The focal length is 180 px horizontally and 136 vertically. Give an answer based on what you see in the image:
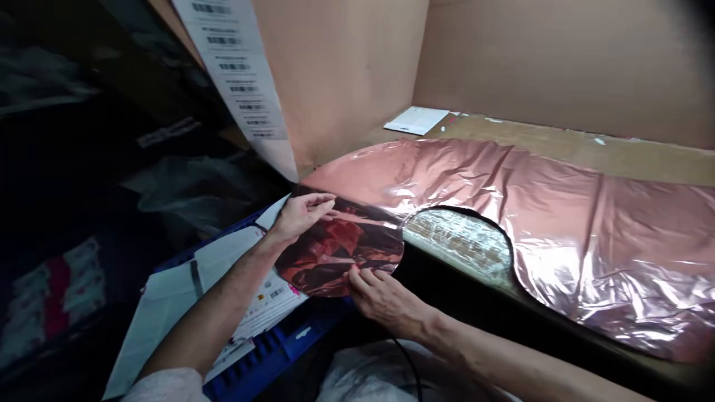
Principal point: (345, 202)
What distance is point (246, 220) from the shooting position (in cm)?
52.0

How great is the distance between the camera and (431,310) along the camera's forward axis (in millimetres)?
222

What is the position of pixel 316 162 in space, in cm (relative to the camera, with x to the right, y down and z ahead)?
(-8.3, -15.2, 51.1)

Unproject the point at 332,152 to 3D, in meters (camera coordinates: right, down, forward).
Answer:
(-0.038, -0.201, 0.537)

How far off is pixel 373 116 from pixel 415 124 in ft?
0.451

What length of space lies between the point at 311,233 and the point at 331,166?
242mm

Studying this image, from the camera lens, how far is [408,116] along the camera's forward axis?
1.972ft

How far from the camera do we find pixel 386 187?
1.316 ft

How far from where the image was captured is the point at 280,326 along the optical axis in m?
0.335

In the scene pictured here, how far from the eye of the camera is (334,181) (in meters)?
0.439

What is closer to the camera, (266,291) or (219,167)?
(266,291)

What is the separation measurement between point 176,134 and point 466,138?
206.5 cm

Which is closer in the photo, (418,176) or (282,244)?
(282,244)

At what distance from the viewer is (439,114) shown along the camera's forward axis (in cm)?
59.0

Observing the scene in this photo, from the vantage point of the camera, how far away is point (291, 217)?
0.844 feet

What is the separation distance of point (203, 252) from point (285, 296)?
24.0 centimetres

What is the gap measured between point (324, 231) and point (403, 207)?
0.618 ft

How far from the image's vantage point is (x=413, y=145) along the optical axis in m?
0.492

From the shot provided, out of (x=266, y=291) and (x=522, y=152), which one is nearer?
(x=266, y=291)

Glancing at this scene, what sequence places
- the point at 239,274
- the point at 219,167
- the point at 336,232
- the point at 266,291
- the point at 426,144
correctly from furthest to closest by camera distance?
the point at 219,167
the point at 426,144
the point at 336,232
the point at 266,291
the point at 239,274

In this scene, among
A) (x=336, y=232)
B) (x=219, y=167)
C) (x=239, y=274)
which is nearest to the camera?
(x=239, y=274)

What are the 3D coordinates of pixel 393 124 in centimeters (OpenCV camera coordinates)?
(15.6, -33.6, 57.6)

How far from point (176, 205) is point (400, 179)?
0.735m
